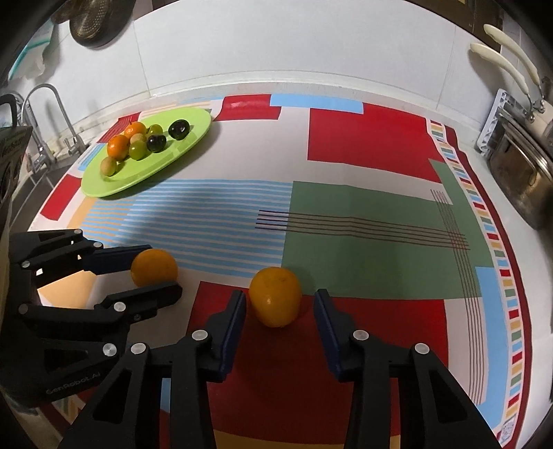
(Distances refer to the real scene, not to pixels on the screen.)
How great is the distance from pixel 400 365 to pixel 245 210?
0.16m

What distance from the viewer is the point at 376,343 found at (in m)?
0.07

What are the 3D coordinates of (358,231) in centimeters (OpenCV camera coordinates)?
(6.3, -0.5, 16.3)

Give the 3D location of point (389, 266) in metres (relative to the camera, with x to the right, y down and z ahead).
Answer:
(0.082, 0.022, 0.145)

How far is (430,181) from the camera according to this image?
203mm

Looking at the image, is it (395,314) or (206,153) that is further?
(206,153)

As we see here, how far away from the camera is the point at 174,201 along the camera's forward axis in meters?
0.19

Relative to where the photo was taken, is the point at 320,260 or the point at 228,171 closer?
the point at 320,260

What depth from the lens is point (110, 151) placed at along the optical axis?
210 millimetres

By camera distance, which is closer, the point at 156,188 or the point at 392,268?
the point at 392,268

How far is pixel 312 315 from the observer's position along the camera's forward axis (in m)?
0.13

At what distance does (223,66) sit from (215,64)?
0.057ft

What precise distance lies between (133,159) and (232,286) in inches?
9.70

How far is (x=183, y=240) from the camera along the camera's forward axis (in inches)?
6.34

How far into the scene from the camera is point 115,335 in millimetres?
71

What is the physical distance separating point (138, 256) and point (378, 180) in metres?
0.23

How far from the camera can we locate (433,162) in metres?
0.23
